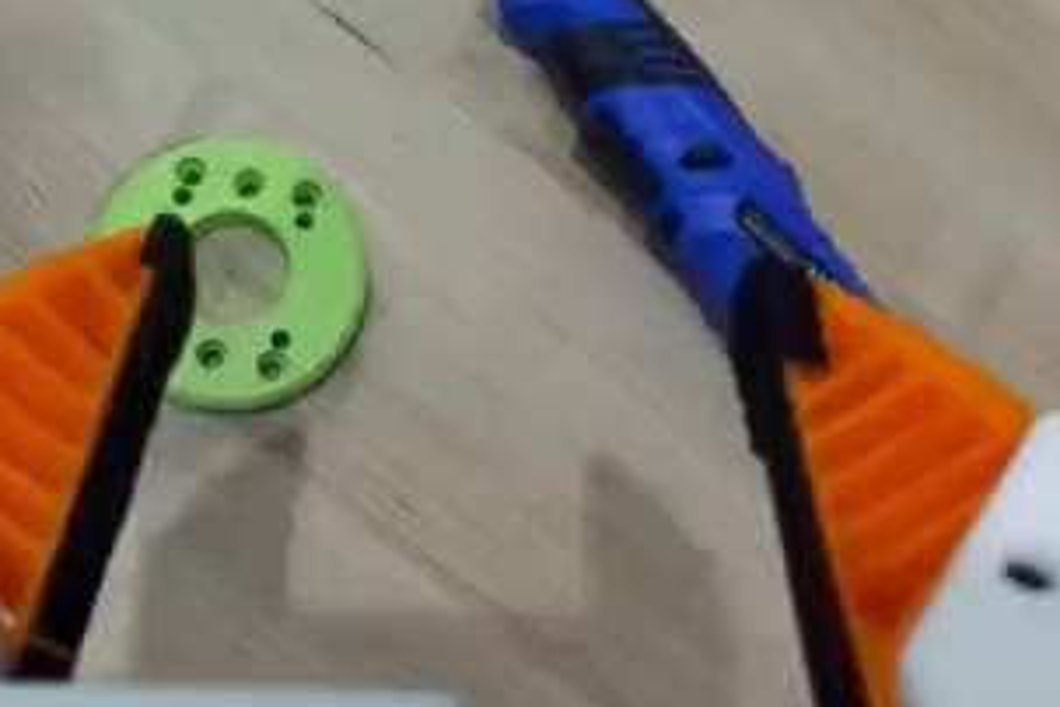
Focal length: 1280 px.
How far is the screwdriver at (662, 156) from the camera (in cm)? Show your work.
Actual size: about 4.7 cm
Edges: (618, 188), (732, 106)
Size in the image = sqrt((732 - 618)^2 + (188 - 106)^2) = 140 px
Depth = focal length * actual size / size in the image = 1280 * 4.7 / 140 = 43.0 cm
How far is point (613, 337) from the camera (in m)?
0.443
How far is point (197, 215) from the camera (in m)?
0.412
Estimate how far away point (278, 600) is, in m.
0.403
